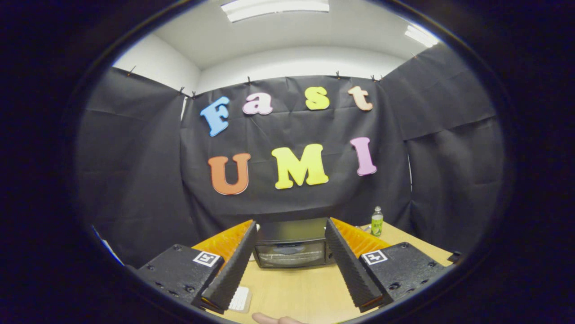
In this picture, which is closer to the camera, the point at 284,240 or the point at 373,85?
the point at 284,240

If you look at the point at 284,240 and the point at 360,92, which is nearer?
the point at 284,240

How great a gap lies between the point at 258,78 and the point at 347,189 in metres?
1.394

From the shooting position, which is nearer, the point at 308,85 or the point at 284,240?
the point at 284,240

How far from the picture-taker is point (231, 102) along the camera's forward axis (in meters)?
1.040

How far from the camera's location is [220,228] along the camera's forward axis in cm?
82.5

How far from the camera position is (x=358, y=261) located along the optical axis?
0.205 ft

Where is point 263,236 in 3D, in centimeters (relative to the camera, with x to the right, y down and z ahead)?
(-11.0, 31.8, 48.3)

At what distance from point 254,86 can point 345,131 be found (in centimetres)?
90.2

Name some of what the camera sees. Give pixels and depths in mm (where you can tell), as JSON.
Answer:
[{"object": "green bottle", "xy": [377, 221], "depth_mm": 548}, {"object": "desk", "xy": [296, 292]}, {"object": "toaster oven", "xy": [291, 246], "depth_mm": 421}]

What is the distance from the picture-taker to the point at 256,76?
3.846ft

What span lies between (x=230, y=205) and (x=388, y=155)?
1.212 m

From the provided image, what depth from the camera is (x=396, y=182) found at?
88.5 centimetres

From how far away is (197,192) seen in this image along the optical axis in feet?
2.708

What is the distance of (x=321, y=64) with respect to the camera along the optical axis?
3.951 feet

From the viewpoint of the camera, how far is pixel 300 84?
3.587ft

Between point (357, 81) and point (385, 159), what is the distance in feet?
3.062

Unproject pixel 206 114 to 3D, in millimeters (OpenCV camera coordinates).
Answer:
(-716, -490, 997)
